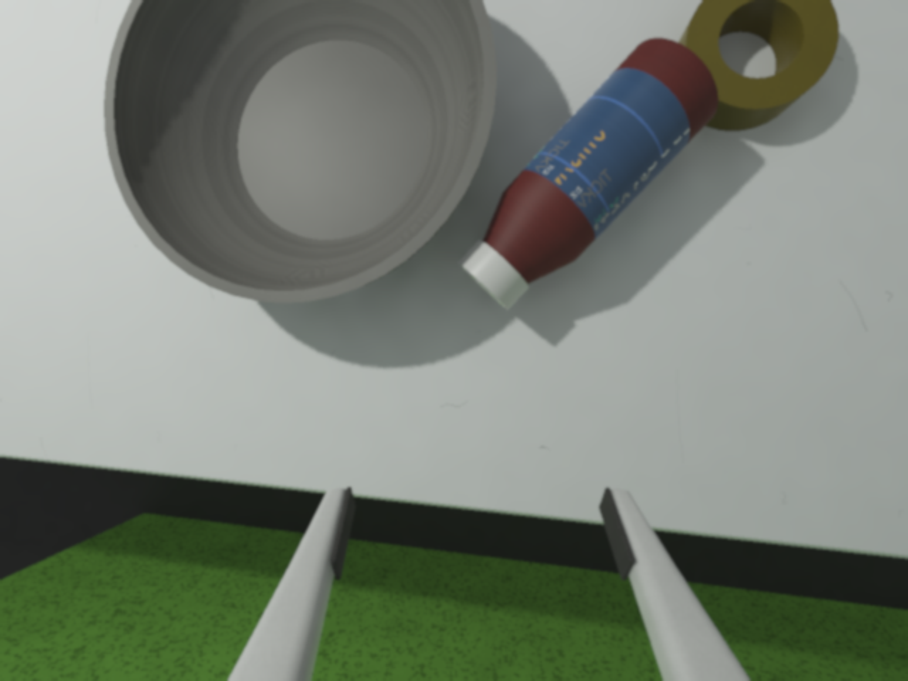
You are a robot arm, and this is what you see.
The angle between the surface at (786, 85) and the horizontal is 0 degrees.
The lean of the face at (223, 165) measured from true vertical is 48 degrees.
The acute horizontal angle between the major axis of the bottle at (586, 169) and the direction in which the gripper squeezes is 47 degrees.
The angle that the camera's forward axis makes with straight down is 8 degrees.
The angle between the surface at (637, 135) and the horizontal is 18 degrees.
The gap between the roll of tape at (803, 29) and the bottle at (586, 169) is 9 mm.
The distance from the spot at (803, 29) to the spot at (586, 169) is 110 mm.
